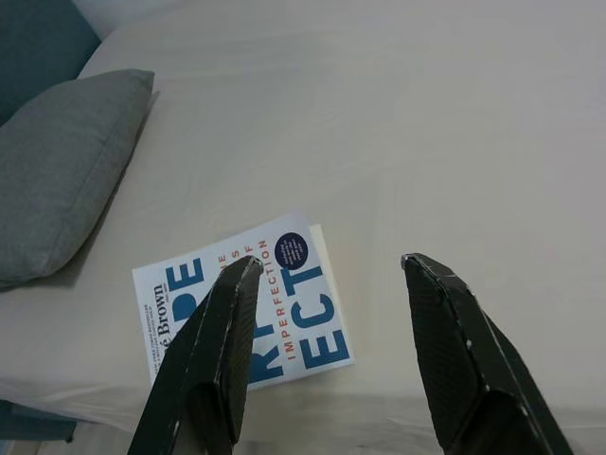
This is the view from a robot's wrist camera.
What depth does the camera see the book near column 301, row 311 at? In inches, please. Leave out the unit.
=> 13.7
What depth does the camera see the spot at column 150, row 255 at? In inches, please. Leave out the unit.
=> 18.9
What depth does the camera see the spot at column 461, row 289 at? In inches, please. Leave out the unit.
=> 3.3
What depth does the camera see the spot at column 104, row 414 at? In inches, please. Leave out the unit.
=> 18.3
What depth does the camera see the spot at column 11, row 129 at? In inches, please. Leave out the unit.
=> 22.4
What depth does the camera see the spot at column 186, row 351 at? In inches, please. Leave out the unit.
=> 2.8
